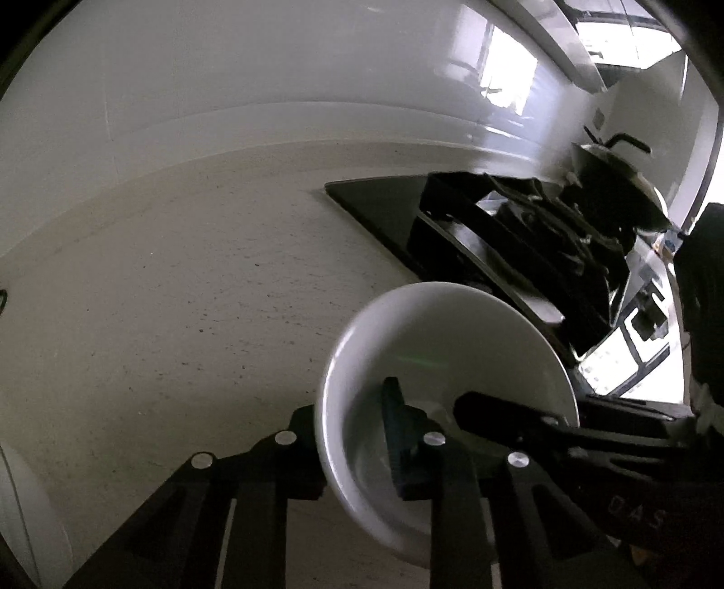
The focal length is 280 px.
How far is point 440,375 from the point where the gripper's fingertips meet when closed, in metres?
0.042

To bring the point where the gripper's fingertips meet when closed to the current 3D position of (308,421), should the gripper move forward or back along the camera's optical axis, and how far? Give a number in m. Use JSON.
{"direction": "back", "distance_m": 0.036}

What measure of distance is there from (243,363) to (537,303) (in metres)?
0.203

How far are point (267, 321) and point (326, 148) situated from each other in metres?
0.271

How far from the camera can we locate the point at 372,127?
33.5 centimetres

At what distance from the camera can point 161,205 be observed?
22.7 centimetres

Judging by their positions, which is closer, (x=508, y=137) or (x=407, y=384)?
(x=407, y=384)

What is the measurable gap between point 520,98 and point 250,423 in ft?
2.327

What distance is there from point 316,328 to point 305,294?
1.08 inches

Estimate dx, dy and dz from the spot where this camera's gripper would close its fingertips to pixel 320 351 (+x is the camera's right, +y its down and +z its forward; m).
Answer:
(-0.020, -0.012, 0.017)

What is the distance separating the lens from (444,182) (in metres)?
0.227

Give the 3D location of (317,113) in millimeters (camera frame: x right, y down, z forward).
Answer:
(-51, -243, 281)

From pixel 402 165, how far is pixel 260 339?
0.337 m

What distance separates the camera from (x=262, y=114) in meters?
0.245

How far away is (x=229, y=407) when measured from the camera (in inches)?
4.62

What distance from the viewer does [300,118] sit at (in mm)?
274

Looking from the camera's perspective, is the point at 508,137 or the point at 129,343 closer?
the point at 129,343

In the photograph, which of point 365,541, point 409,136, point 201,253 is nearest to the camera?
point 365,541

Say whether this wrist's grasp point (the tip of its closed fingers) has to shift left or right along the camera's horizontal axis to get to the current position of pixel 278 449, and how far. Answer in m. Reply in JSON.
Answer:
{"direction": "left", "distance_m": 0.025}

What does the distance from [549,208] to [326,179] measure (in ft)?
0.815

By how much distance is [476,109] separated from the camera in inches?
15.40

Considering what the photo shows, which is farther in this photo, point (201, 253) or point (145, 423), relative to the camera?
point (201, 253)

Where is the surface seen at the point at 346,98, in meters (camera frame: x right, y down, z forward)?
(-0.015, -0.272, 0.284)

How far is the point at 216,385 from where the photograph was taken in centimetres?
12.4

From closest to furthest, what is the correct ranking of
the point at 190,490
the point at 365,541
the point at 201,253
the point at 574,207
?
1. the point at 190,490
2. the point at 365,541
3. the point at 201,253
4. the point at 574,207

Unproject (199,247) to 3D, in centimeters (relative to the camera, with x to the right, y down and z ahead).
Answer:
(-12.5, -4.8, 18.9)

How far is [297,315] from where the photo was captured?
161mm
